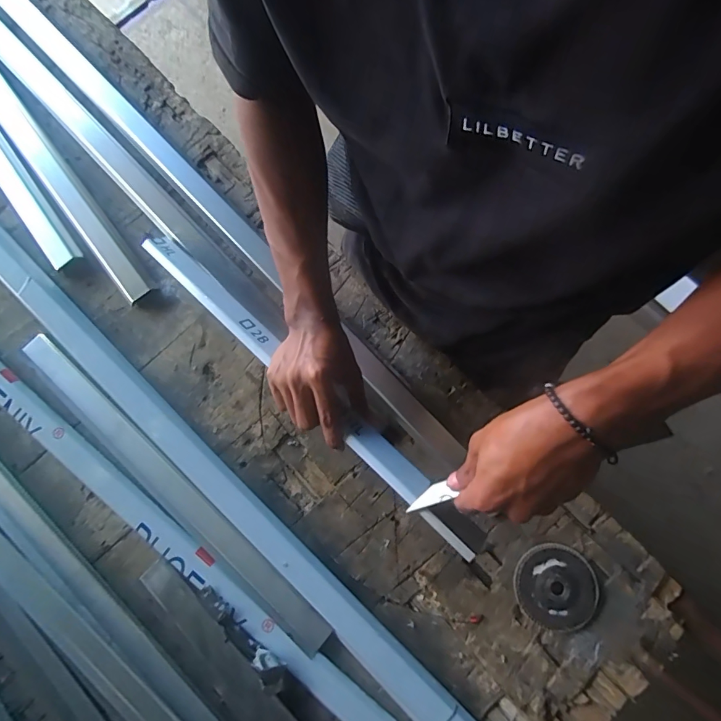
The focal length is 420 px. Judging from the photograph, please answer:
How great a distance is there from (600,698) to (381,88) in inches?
25.84

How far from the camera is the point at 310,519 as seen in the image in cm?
53.0

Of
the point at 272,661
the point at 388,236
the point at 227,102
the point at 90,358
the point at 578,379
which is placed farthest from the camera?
the point at 227,102

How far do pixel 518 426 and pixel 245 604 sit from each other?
392mm

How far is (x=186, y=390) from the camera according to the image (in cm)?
56.2

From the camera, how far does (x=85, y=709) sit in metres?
0.49

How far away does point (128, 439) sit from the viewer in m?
0.56

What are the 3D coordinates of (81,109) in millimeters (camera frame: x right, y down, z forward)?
(-428, -385, 645)

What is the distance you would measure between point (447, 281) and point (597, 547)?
15.42 inches

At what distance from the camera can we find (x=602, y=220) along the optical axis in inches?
9.65

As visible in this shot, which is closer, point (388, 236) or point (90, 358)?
point (388, 236)

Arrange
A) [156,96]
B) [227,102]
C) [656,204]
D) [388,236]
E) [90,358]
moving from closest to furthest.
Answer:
[656,204] < [388,236] < [90,358] < [156,96] < [227,102]

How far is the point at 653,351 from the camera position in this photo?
28.5cm

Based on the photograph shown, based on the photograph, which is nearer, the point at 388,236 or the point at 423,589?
the point at 388,236

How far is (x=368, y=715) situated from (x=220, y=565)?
0.794 feet

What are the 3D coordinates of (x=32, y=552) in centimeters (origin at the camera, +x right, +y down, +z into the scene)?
(-39.7, 23.2, 50.9)

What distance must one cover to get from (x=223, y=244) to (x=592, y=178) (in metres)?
0.50

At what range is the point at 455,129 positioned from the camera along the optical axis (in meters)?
0.26

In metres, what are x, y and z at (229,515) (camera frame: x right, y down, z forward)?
(-0.162, 0.192, 0.520)

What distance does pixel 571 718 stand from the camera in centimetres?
48.5

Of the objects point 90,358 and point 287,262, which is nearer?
point 287,262

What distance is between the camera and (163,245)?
568 millimetres

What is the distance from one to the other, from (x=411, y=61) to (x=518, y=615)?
0.57m
